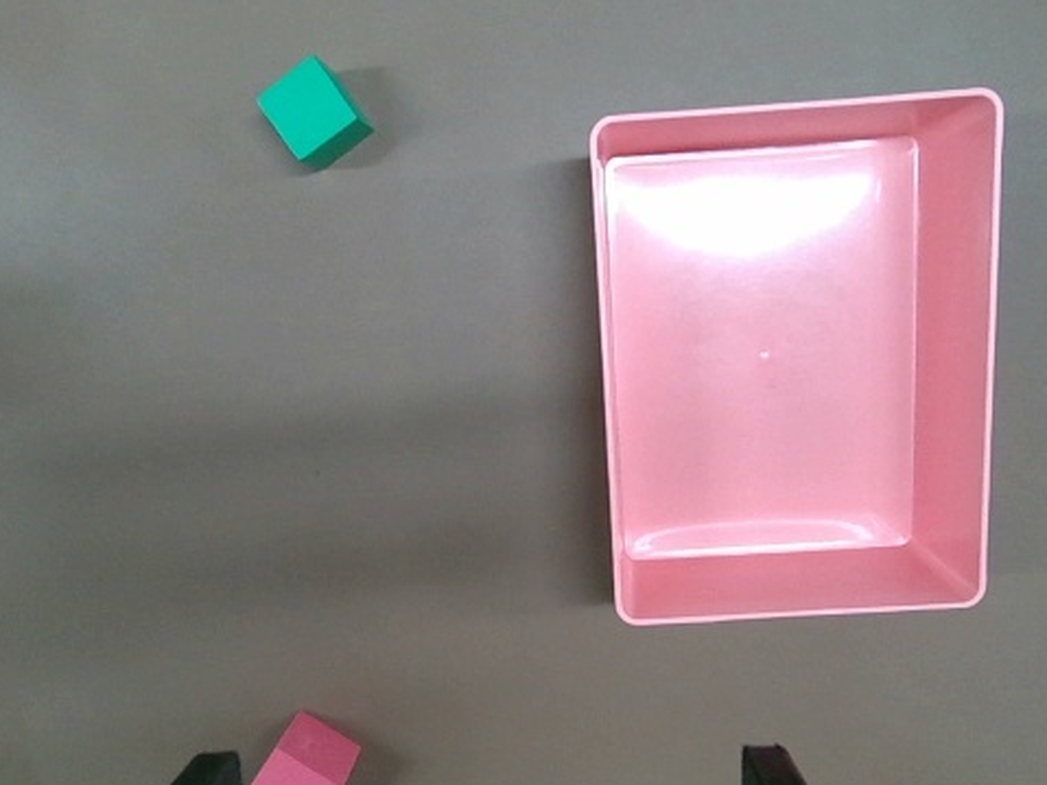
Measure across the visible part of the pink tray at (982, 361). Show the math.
True span ≈ 25.7 cm
Opposite edges: (604, 369), (992, 348)
Span in the image = √((992 - 604)² + (369 - 348)²) = 389 px
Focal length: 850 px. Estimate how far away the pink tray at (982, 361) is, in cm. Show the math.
Distance from the camera = focal length × true span / span in the image = 850 × 25.7 / 389 = 56.2 cm
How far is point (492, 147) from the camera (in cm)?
59.7
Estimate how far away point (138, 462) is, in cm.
65.7
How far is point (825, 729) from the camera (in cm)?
68.4
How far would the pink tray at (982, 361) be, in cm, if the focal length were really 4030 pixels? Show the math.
Distance from the camera = focal length × true span / span in the image = 4030 × 25.7 / 389 = 266.2 cm
